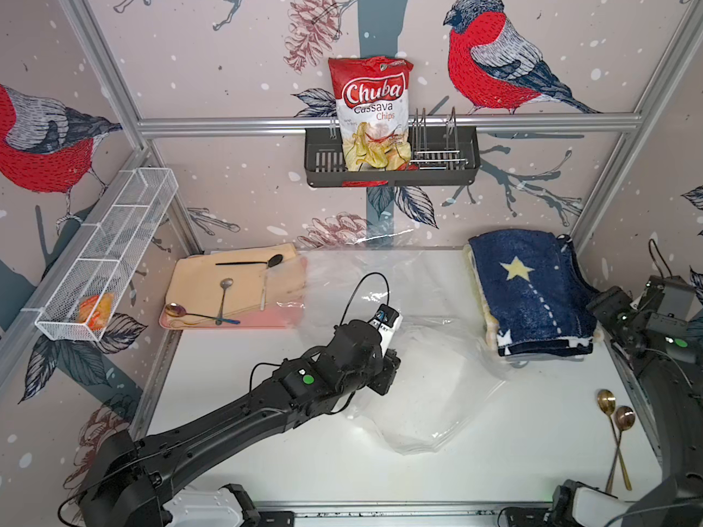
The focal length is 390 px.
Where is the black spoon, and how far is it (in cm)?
(274, 260), 120.3 cm
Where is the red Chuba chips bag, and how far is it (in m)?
(372, 105), 0.831 m
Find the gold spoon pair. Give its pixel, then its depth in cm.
(606, 400), 89.9 cm
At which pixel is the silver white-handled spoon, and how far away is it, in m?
(267, 269), 1.166 m
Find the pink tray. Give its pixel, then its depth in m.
(259, 286), 1.146 m
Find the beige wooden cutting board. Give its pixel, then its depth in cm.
(261, 276), 116.7 cm
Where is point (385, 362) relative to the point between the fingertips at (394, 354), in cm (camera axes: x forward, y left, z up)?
-10.2, 2.2, 0.5
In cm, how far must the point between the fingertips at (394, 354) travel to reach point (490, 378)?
21.1
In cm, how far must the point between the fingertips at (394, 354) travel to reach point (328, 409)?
23.7
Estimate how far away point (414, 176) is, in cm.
93.1
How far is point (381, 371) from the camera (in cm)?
68.3
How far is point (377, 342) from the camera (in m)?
0.585
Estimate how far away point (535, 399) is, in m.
0.911
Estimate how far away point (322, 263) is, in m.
1.192
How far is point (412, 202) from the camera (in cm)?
118.5
